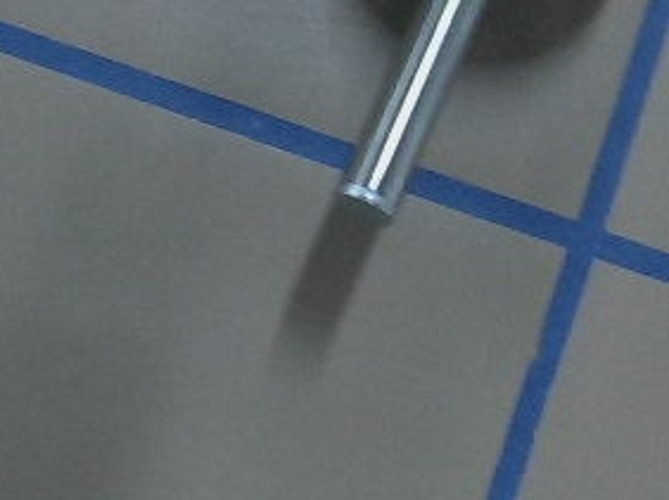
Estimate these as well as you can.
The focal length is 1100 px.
Report the depth value at pixel (160, 157).
=> Approx. 14.7 inches.
Report the depth value at pixel (69, 93).
=> Approx. 14.7 inches.
Report the depth value at pixel (425, 188).
=> Approx. 15.2 inches.
Report the depth value at pixel (577, 22).
=> Approx. 15.8 inches.
Report the depth value at pixel (93, 176).
=> Approx. 14.5 inches.
Report the depth value at pixel (663, 356).
=> Approx. 15.4 inches.
How far is pixel (425, 188) to pixel (663, 356)?
=> Approx. 3.9 inches.
